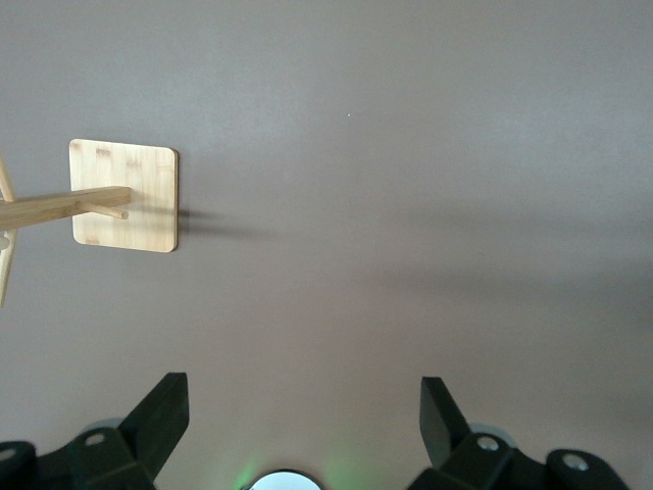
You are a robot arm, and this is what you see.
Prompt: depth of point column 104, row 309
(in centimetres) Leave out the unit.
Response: 64.9

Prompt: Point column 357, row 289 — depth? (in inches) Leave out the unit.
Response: 24.8

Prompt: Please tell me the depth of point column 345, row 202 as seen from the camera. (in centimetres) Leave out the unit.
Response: 59.9

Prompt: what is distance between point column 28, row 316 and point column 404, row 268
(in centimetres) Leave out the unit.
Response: 62.8

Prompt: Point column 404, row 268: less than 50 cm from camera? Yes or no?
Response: no

